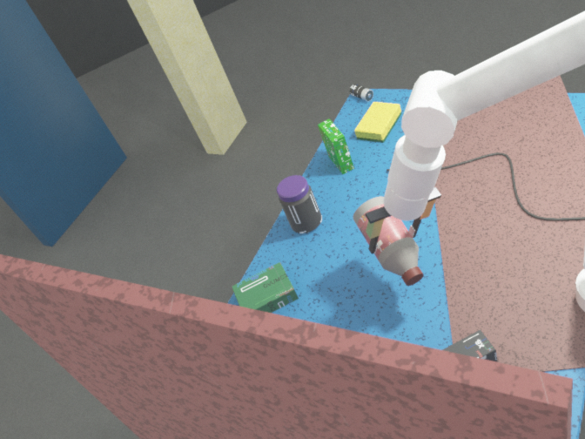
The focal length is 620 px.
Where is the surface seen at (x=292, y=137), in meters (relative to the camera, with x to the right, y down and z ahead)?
(0.003, -0.353, 2.654)

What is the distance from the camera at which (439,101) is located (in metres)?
0.659

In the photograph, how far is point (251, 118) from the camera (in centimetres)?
284.6

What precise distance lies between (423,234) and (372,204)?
0.155m

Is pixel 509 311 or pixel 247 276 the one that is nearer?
pixel 509 311

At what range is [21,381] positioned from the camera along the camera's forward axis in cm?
215.3

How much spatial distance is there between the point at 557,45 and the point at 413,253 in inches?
15.48

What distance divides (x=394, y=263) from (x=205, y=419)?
353mm

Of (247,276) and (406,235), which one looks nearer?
(406,235)

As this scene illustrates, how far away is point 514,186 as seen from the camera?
3.419 ft

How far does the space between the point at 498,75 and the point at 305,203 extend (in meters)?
0.508

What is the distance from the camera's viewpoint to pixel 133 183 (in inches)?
109.05

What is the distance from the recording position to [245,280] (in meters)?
1.055

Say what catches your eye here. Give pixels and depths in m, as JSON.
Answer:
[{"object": "sponge", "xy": [378, 122], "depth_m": 1.245}, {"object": "battery", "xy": [361, 92], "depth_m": 1.339}, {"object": "bottle", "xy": [392, 243], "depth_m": 0.896}, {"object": "box", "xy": [336, 146], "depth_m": 1.160}]

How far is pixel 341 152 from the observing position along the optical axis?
46.17 inches

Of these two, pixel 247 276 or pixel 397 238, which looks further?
pixel 247 276

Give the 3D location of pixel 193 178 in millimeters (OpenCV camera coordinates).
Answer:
(-421, -173, 2659)

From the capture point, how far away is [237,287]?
1050mm
